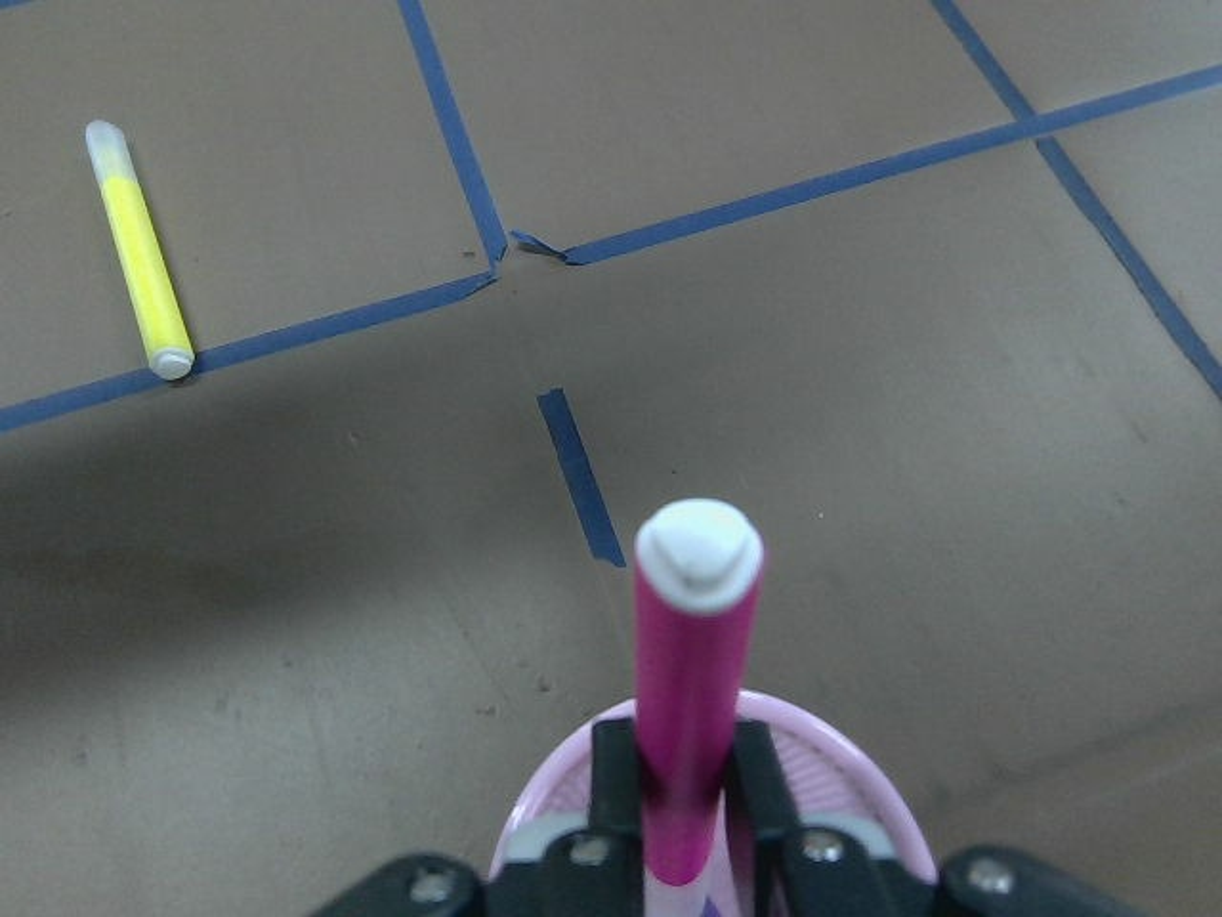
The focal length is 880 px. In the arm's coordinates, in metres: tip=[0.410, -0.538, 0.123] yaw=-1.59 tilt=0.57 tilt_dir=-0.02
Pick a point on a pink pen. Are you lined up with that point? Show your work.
Pink pen: pixel (690, 686)
Going straight down, the gripper lands at: (681, 785)
Error right in the picture ≈ 0.000 m
Error up in the picture ≈ 0.007 m
Picture right, in the arm's axes = (cos(yaw), sin(yaw)) = (cos(-1.59), sin(-1.59)) = (-0.019, -1.000)
Picture up, in the arm's axes = (-sin(yaw), cos(yaw)) = (1.000, -0.019)
Move = error right × picture right + error up × picture up = 0.000 × (-0.019, -1.000) + 0.007 × (1.000, -0.019) = (0.007, 0.000) m
Target = tip + move = (0.410, -0.538) + (0.007, 0.000) = (0.417, -0.538) m
Distance to move = √(0.007² + 0.000²) = 0.007 m
Lined up (within 0.02 m)? 0.007 < 0.02, so yes
